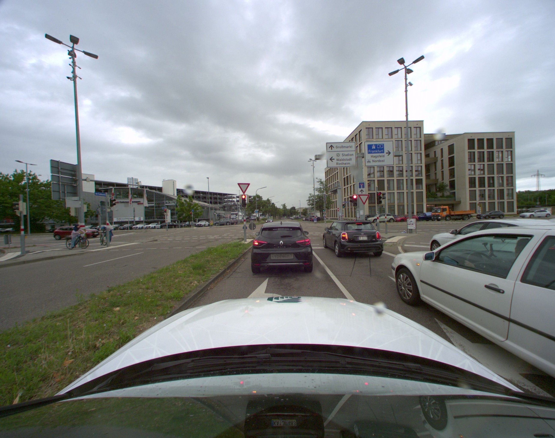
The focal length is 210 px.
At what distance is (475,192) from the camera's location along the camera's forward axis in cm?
5726

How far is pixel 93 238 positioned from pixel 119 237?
2934 mm

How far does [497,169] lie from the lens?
57.6 metres

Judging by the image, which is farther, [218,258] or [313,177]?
[313,177]

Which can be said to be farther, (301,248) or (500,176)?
(500,176)

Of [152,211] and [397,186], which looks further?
[152,211]

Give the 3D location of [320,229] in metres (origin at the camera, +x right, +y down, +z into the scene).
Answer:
(4.70, 1.36, 24.76)

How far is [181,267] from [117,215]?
2745 inches

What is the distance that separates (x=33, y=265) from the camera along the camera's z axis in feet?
26.1

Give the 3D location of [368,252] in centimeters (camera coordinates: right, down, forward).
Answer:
(373, 145, 889)

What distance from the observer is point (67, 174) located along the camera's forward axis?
15746 millimetres

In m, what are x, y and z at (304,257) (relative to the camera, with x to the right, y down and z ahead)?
(0.61, 1.04, 5.47)

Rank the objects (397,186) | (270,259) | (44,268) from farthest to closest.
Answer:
(397,186)
(44,268)
(270,259)

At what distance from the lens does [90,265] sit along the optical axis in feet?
24.9

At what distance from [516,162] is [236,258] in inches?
3374

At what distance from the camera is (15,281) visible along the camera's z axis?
5.70m

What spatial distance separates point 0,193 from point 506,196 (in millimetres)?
115333

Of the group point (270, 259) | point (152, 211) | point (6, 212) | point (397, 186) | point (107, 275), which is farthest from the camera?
point (152, 211)

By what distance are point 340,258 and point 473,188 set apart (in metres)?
71.6

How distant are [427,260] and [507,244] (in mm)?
1145

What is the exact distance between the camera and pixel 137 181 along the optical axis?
24049 millimetres

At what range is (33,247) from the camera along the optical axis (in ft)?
53.5

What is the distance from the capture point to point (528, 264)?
1.93 m
